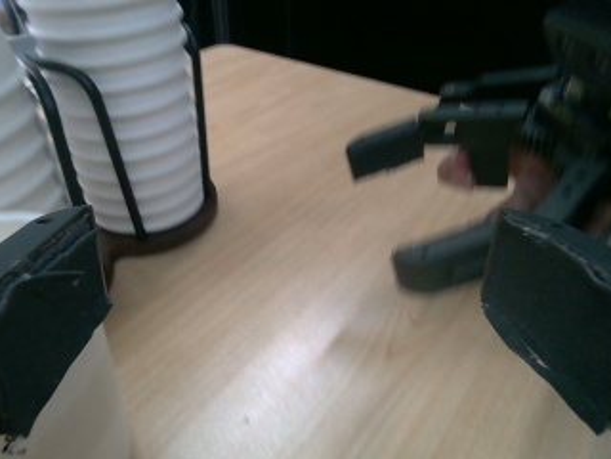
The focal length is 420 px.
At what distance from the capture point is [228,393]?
0.209m

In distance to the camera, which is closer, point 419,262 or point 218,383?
point 419,262

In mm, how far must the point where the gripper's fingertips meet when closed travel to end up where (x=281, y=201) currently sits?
234

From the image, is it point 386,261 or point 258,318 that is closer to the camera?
point 258,318

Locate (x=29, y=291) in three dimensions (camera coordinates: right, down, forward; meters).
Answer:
(-0.047, 0.011, 0.066)

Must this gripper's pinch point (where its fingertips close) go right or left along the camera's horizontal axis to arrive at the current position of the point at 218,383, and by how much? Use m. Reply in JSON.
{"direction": "left", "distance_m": 0.040}

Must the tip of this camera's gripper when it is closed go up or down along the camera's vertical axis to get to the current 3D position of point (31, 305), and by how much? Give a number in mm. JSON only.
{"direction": "down", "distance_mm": 18}

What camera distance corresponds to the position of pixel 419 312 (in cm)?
25.8

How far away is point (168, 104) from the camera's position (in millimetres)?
244

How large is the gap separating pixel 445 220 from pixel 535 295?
10.37 inches

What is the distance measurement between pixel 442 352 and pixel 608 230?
0.364 feet

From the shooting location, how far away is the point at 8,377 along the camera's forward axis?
6.2 cm

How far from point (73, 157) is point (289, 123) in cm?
24.8

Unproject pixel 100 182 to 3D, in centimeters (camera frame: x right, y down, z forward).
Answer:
(-13.1, -3.0, 25.3)

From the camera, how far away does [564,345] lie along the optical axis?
7.2cm

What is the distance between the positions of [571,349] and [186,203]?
0.257m

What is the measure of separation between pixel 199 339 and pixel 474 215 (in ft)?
0.757

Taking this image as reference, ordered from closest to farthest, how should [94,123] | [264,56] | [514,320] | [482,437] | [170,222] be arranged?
1. [514,320]
2. [482,437]
3. [94,123]
4. [170,222]
5. [264,56]

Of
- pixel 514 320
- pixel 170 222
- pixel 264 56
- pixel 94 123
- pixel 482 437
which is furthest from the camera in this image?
pixel 264 56

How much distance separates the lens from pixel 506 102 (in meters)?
0.213

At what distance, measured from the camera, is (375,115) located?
1.559 feet

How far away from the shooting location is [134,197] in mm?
257

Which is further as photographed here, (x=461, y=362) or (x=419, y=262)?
(x=461, y=362)

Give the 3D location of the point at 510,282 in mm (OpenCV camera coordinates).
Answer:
(38, 10, 80)

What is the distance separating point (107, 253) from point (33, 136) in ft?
0.330

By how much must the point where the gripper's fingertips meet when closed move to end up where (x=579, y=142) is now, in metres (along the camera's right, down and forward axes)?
(0.113, -0.030, 0.066)

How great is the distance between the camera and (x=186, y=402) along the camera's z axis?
20.3 centimetres
